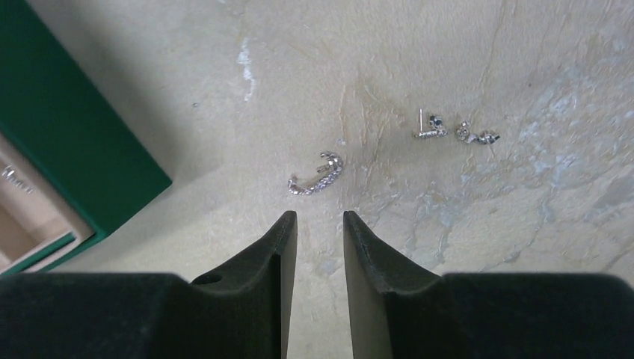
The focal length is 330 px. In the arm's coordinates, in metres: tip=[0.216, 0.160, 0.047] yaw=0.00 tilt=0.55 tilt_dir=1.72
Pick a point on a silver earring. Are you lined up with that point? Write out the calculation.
Silver earring: pixel (331, 168)
Going straight down, the gripper lands at: (326, 188)
Gap right in the image: about 0.003 m
Gap up in the image: about 0.012 m
Image right, in the arm's axes = (cos(yaw), sin(yaw)) = (cos(0.00), sin(0.00)) = (1.000, 0.000)
Image up, in the arm's axes = (-sin(yaw), cos(yaw)) = (0.000, 1.000)
Move = gap right * image right + gap up * image up = 0.003 * (1.000, 0.000) + 0.012 * (0.000, 1.000) = (0.003, 0.012) m
New position = tip + move = (0.216, 0.160) + (0.003, 0.012) = (0.219, 0.172) m
Distance to move = sqrt(0.003^2 + 0.012^2) = 0.012 m
Lined up (within 0.02 m)? 0.012 < 0.02, so yes
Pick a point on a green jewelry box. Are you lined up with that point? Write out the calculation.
Green jewelry box: pixel (69, 136)
Going straight down, the gripper lands at: (326, 188)
Gap right in the image: about -0.111 m
Gap up in the image: about 0.037 m
Image right, in the arm's axes = (cos(yaw), sin(yaw)) = (cos(0.00), sin(0.00)) = (1.000, 0.000)
Image up, in the arm's axes = (-sin(yaw), cos(yaw)) = (0.000, 1.000)
Move = gap right * image right + gap up * image up = -0.111 * (1.000, 0.000) + 0.037 * (0.000, 1.000) = (-0.111, 0.037) m
New position = tip + move = (0.216, 0.160) + (-0.111, 0.037) = (0.105, 0.197) m
Distance to move = sqrt((-0.111)^2 + 0.037^2) = 0.117 m
Lined up (within 0.02 m)? 0.117 >= 0.02, so no
